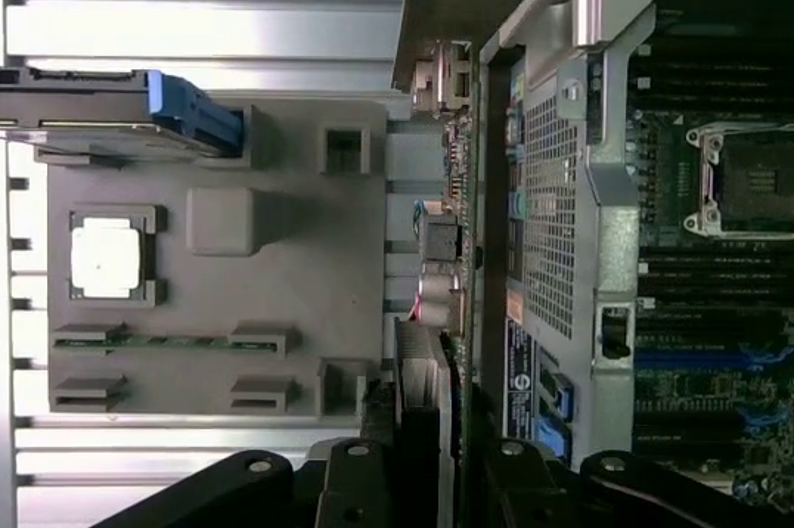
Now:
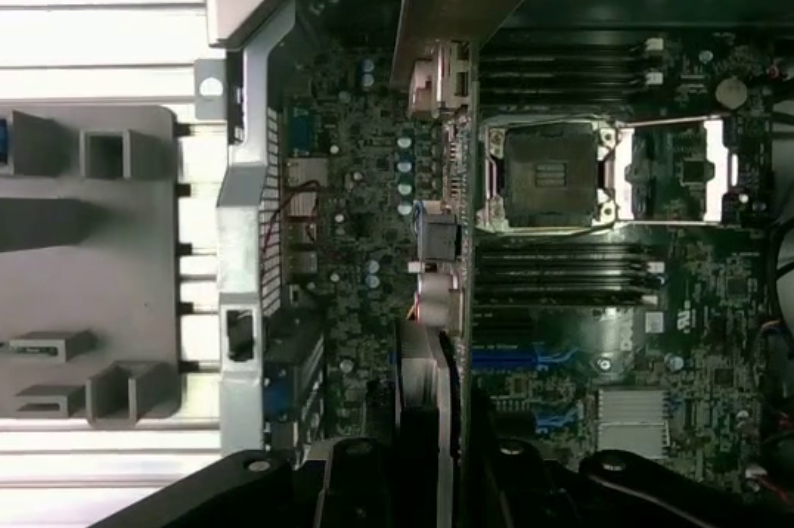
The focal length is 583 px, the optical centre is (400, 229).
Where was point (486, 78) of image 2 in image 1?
[699, 86]
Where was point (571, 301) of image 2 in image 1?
[776, 304]
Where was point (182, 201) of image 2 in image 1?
[390, 198]
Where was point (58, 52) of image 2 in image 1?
[269, 44]
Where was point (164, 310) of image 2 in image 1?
[372, 307]
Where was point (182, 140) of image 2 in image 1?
[392, 137]
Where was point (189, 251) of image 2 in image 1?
[390, 248]
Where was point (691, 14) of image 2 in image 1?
out of view
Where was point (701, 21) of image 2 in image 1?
out of view
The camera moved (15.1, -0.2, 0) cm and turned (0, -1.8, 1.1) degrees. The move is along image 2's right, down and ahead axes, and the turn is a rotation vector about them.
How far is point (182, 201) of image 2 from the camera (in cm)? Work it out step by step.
Same point in image 1: (390, 198)
Lens distortion: small
Without the rotation = (390, 198) rotated by (0, 1.8, -1.1) degrees = (408, 198)
Parallax in x = 408 − 182 = 226 px
Pixels from centre = 408 − 400 = 8 px
Depth = (focal length × move right − pixels from centre × move ahead) / parallax = (583 × 15.1 − 8 × 0) / 226 = (8803.3 − 0) / 226 = 8803.3 / 226 = 39.0 cm
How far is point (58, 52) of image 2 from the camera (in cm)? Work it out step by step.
Same point in image 1: (269, 44)
Lens distortion: small
Without the rotation = (269, 44) rotated by (0, 1.8, -1.1) degrees = (285, 48)
Parallax in x = 285 − 58 = 227 px
Pixels from centre = 285 − 400 = -115 px
Depth = (focal length × move right − pixels from centre × move ahead) / parallax = (583 × 15.1 − (-115) × 0) / 227 = (8803.3 − 0) / 227 = 8803.3 / 227 = 38.8 cm
